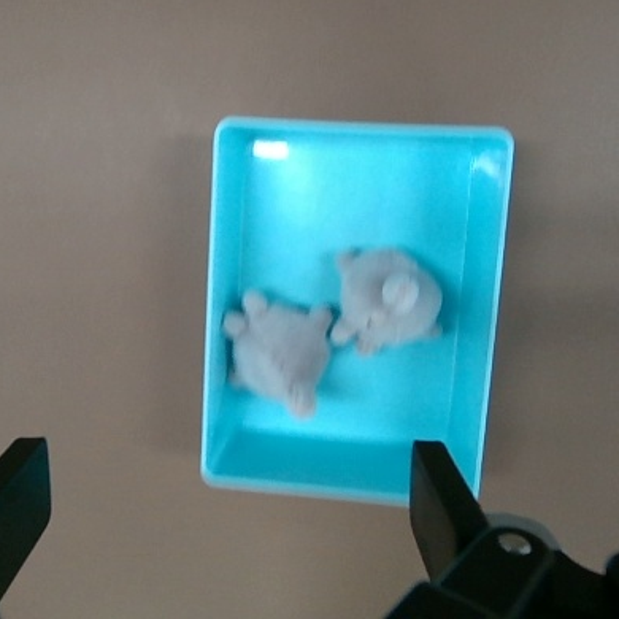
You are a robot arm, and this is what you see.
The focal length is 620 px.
right shift needed to reach the small grey plush toy at 280,342? Write 1 for yes and 0 for no. -> 1
fingertips to the small grey plush toy at 280,342, forward component along the approach axis only in cm? Tell me briefly. -> Approximately 39.4 centimeters.
